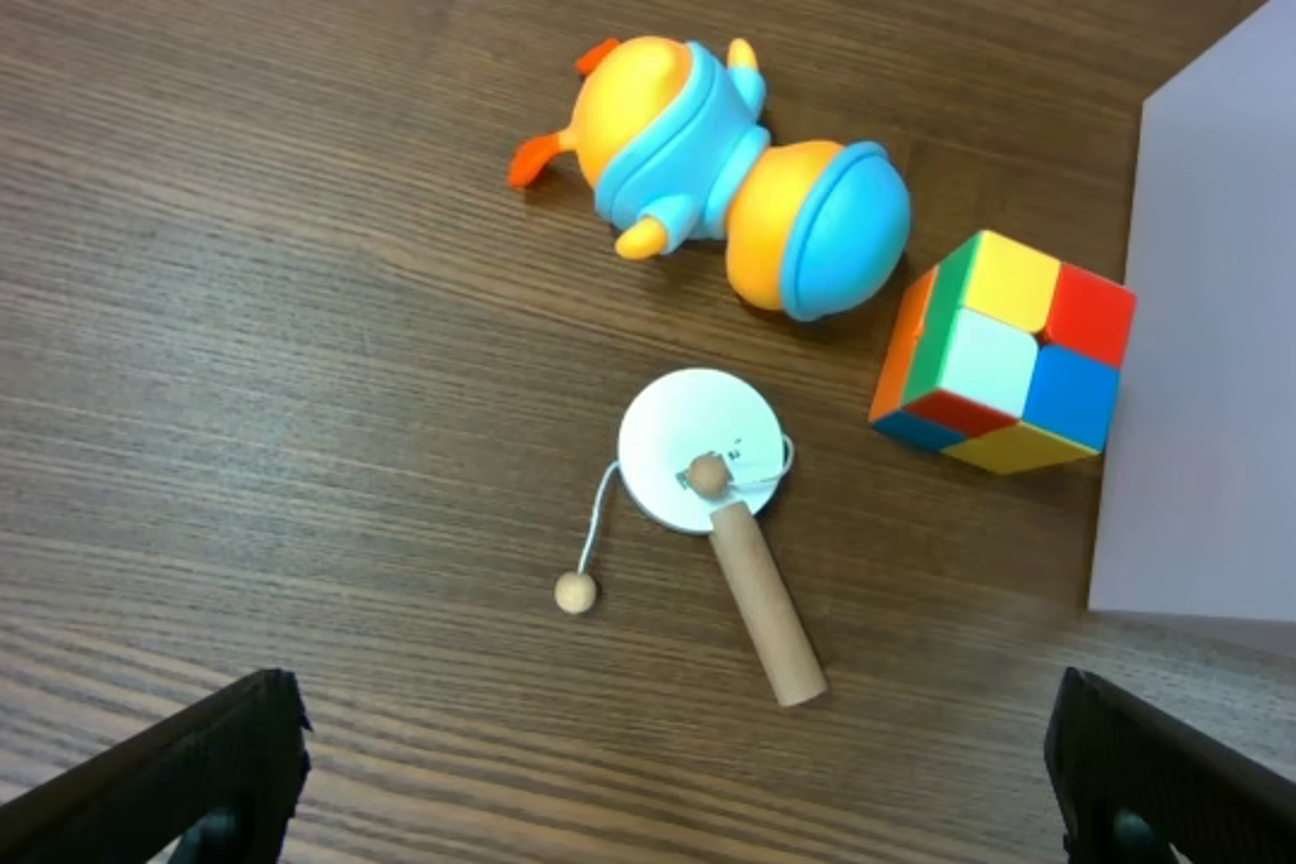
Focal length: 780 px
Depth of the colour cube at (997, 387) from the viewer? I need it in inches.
approximately 8.2 in

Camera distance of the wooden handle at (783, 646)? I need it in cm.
approximately 21.9 cm

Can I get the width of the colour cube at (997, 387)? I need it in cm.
approximately 6.5 cm

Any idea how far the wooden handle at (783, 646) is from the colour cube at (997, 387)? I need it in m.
approximately 0.092 m

